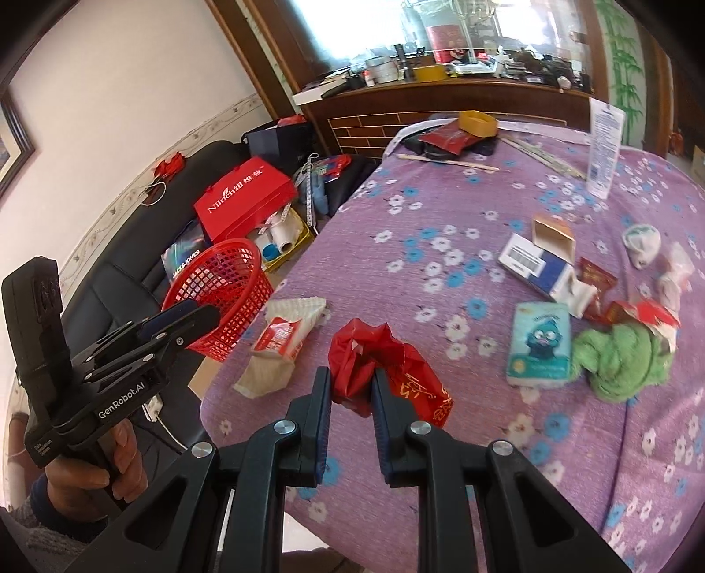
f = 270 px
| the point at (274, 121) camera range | 116.3 centimeters |
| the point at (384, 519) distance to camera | 16.1 centimeters |
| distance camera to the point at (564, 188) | 29.8 centimeters |
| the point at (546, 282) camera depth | 19.5 centimeters |
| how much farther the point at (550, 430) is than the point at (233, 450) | 8.9 centimeters |
